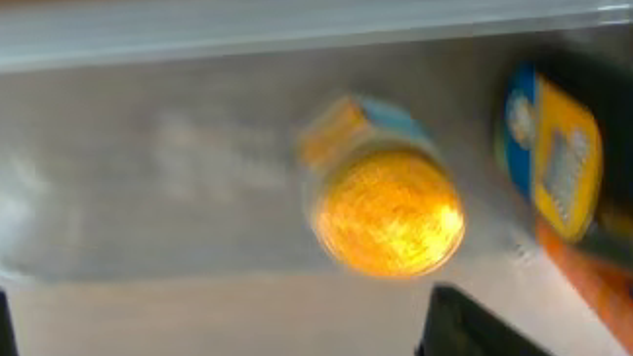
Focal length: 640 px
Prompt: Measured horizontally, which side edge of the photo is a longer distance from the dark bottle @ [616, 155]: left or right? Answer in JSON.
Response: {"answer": "left"}

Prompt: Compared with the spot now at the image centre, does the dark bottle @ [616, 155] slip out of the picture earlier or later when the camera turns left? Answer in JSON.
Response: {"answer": "earlier"}

